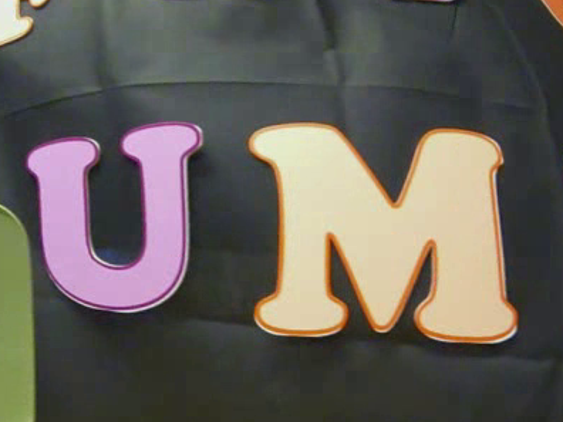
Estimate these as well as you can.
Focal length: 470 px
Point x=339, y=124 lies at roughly 26 inches from the camera.
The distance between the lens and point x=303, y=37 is 28 inches.
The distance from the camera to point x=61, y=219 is 27 inches.
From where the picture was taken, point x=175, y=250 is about 26 inches away.
